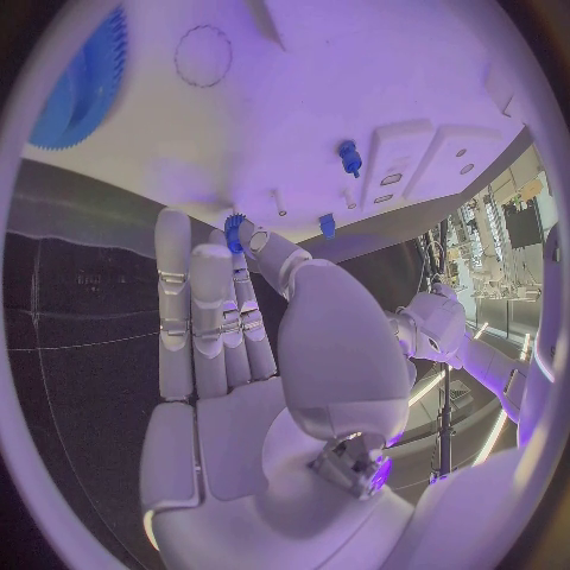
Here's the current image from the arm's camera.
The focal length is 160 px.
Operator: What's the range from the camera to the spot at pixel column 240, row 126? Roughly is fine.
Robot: ~7 cm
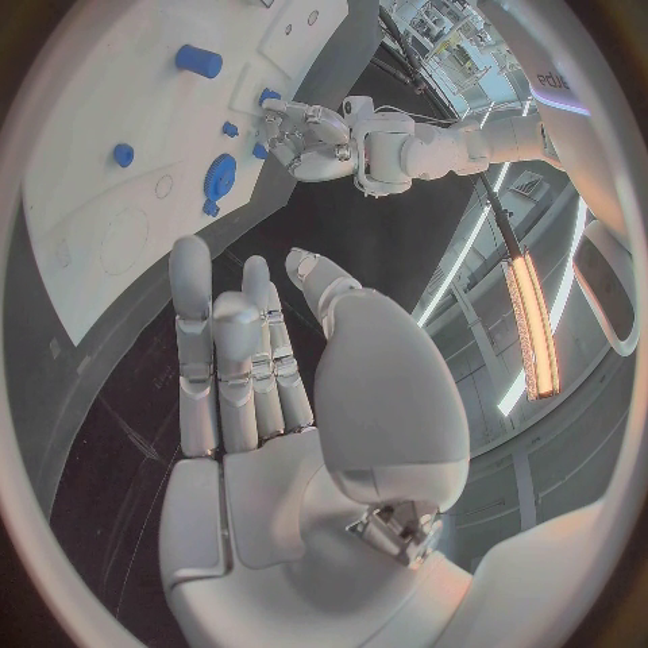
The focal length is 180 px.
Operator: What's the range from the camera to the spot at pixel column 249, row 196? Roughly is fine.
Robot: ~36 cm
